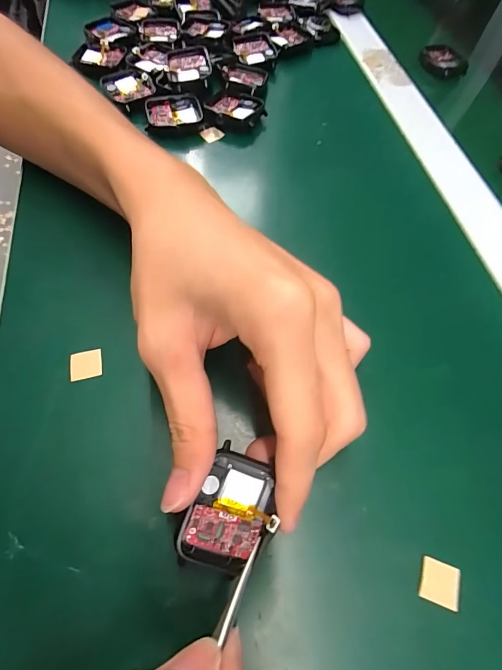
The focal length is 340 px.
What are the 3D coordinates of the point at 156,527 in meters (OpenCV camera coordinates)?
(-0.042, 0.085, 0.149)

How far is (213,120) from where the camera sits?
0.265m

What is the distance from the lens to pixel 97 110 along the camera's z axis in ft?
0.578

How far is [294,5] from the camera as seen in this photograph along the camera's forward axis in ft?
1.139

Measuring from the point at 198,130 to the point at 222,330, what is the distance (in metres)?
0.209

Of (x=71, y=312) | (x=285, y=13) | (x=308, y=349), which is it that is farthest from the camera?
(x=285, y=13)

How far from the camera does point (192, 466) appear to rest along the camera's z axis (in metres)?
0.129

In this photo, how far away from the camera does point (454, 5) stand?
1001 mm

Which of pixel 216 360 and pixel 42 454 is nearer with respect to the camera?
pixel 42 454

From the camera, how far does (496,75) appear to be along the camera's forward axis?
68.4 cm

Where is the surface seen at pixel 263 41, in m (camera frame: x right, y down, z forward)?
(0.011, -0.272, 0.314)

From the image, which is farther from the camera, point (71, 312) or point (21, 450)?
point (71, 312)

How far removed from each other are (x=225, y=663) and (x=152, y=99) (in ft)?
1.106

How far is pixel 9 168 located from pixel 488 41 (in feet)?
4.970

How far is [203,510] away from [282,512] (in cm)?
3.2

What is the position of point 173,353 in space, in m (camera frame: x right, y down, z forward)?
(-0.030, 0.007, 0.133)

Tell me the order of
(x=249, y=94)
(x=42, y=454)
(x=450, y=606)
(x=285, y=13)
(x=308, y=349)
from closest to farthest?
1. (x=308, y=349)
2. (x=450, y=606)
3. (x=42, y=454)
4. (x=249, y=94)
5. (x=285, y=13)

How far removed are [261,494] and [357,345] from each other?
0.083 meters

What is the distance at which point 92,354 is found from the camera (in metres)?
0.180

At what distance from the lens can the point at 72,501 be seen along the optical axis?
0.500 feet

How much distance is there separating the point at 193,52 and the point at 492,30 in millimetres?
705

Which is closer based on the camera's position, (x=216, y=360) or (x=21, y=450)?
(x=21, y=450)

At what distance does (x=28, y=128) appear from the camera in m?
0.200
